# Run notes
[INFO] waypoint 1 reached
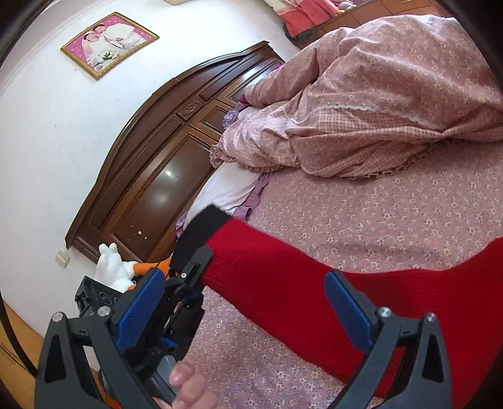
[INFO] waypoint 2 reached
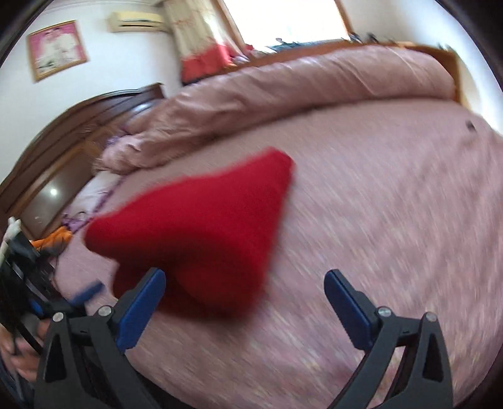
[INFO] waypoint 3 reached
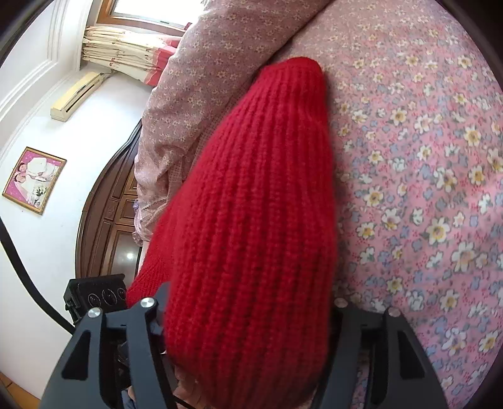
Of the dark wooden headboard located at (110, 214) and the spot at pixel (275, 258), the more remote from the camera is the dark wooden headboard located at (110, 214).
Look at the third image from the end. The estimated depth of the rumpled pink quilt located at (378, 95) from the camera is 8 inches.
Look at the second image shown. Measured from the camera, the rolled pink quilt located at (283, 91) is 18 inches away.
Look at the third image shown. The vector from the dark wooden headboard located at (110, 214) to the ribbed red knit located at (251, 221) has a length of 62 inches.
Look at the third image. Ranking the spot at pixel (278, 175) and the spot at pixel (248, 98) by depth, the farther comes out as the spot at pixel (248, 98).
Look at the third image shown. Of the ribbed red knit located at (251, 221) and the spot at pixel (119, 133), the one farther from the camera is the spot at pixel (119, 133).
